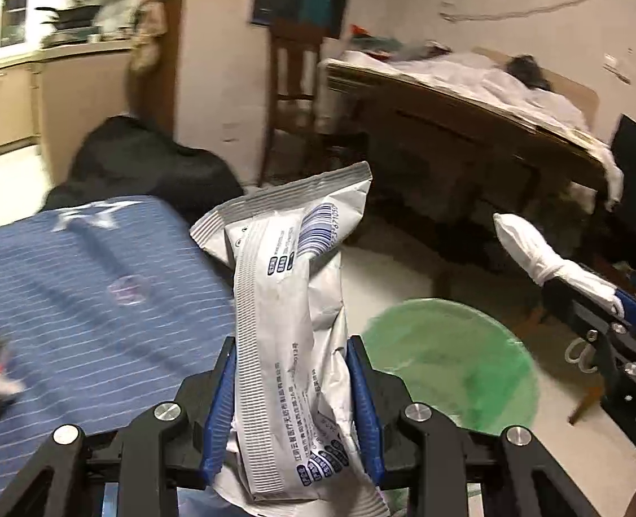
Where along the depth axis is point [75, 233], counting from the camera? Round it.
15in.
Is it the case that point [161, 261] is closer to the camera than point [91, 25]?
yes
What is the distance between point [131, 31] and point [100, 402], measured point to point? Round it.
The distance is about 74in.
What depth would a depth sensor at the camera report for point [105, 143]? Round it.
46in.
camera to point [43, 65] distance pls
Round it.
Roughly 38in.
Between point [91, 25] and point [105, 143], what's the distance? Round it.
I'd say 42in.
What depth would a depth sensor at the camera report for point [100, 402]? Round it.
Estimated at 9in.
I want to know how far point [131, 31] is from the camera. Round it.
Somewhere near 52in.
